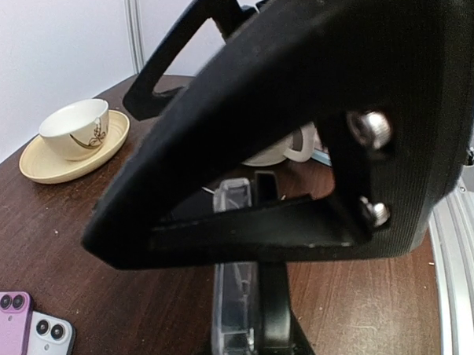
Prompt: A time-of-flight sensor at the camera times light round trips. Which gives the shorter round trip: the phone at (x=51, y=333) or the white cup at (x=74, y=131)?
Response: the phone

Prompt: From the middle of the image, which direction, right or left, should a sideways sweep go so that it reaches the border having never met the phone at (x=51, y=333)?
Response: right

Prompt: To touch the phone at (x=51, y=333), would the camera have to travel farther than the white cup at (x=74, y=131) is from it?
Response: no

Prompt: If the robot shifts sideways to the camera's right, does it go toward or away from the white cup at (x=74, y=131)?
Response: away from

